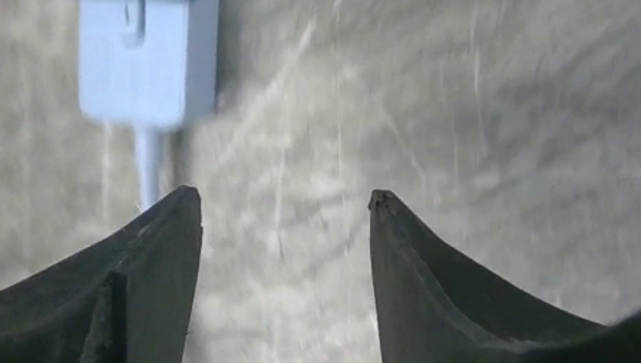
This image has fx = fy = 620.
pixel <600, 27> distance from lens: 197 mm
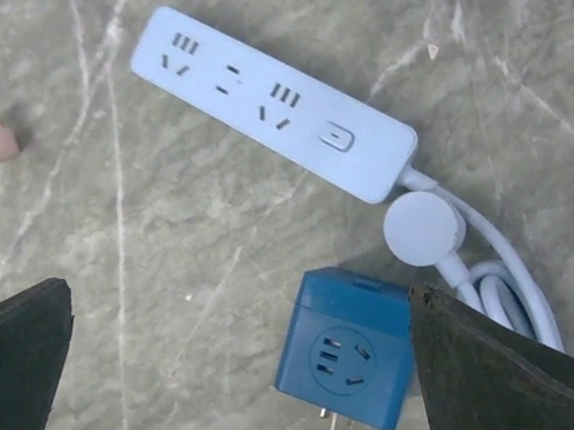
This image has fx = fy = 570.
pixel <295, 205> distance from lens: 334 mm
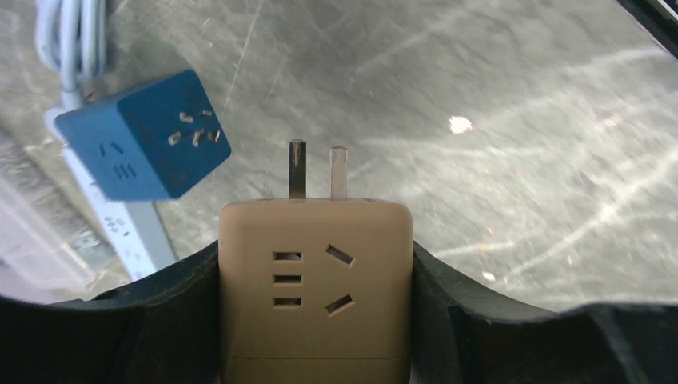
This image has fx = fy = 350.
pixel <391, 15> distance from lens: 156 mm
